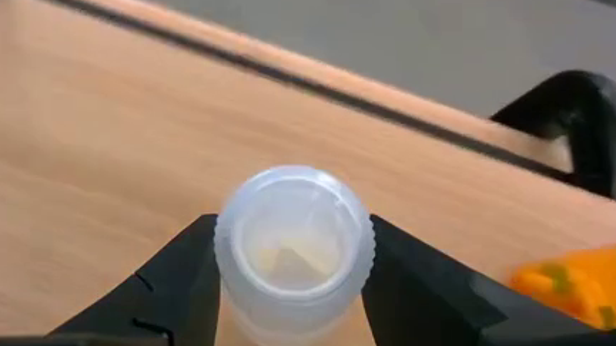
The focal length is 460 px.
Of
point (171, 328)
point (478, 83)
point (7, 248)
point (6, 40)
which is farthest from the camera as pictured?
point (478, 83)

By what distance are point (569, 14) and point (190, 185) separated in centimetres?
154.4

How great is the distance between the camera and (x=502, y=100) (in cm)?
127.2

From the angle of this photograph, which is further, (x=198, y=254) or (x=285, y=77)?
(x=285, y=77)

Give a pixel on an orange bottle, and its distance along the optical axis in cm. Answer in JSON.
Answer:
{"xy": [579, 281], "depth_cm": 16.2}

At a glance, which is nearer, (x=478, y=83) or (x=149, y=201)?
(x=149, y=201)

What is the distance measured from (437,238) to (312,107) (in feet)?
0.216

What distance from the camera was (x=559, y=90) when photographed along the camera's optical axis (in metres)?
0.236

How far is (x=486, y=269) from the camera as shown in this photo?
0.172 metres

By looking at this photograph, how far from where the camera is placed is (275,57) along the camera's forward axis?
23.4 cm

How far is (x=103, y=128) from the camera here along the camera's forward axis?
0.162 metres

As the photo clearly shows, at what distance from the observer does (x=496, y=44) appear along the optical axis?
1329 mm

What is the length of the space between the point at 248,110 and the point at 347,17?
1.178 m

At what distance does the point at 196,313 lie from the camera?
0.244 feet

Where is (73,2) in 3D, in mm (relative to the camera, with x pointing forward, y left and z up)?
(188, 101, 74)

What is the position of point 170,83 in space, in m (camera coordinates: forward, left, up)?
(0.172, 0.053, 0.034)

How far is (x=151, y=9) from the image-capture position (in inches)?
9.18

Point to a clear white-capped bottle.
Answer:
(290, 254)

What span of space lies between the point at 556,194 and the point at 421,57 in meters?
1.151
